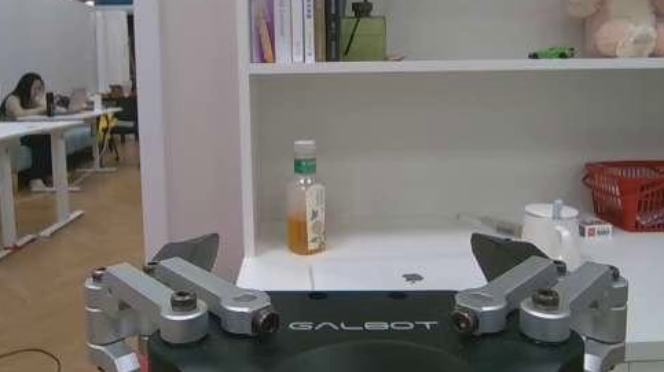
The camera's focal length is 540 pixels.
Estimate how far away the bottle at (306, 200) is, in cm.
96.2
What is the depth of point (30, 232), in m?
3.640
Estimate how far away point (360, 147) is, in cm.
119.1
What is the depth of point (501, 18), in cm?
117.5
